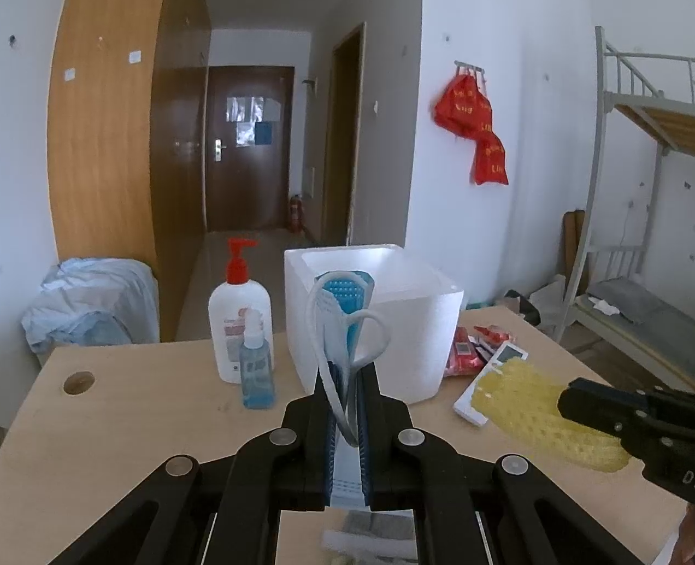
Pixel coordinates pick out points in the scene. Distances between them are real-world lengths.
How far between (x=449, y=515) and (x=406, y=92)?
72.02 inches

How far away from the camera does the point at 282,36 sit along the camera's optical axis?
10.296 feet

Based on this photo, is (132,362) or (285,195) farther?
(285,195)

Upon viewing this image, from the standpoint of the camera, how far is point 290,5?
2.434 m

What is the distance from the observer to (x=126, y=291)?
3.894 ft

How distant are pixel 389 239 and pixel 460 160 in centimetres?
60.5

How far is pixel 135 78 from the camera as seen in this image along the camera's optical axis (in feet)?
3.555

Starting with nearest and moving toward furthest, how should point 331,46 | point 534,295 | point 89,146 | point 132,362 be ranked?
point 132,362
point 89,146
point 534,295
point 331,46

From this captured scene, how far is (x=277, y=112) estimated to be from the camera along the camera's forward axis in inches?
138.53

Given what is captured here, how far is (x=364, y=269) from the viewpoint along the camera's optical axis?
1.623 ft

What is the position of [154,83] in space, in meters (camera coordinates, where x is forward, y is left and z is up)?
(1.166, 0.890, 0.924)

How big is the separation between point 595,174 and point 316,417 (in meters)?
1.648

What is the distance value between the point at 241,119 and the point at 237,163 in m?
0.527

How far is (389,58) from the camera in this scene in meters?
1.640

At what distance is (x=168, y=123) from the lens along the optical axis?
61.09 inches

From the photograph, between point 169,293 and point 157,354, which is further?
point 169,293

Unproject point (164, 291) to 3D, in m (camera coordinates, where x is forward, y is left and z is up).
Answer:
(1.595, 0.970, -0.047)
